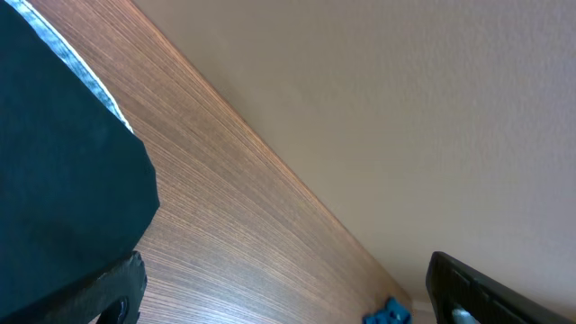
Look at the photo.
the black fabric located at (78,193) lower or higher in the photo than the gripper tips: higher
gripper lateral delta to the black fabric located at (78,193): left 13 cm
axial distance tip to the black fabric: 8 cm
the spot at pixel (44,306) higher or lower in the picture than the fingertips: lower
